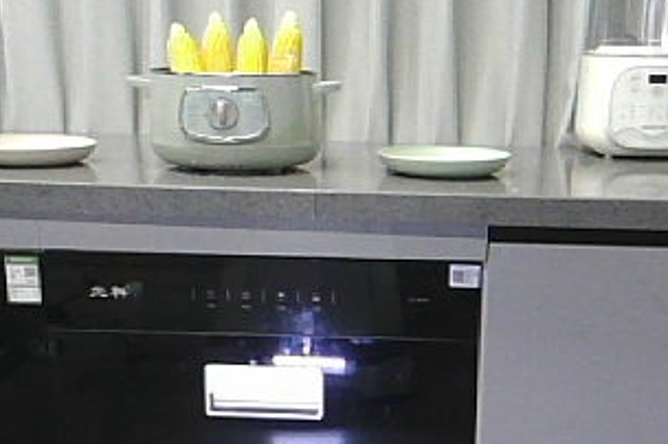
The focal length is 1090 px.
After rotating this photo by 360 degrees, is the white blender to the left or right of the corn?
right
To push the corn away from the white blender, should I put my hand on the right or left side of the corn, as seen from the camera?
right
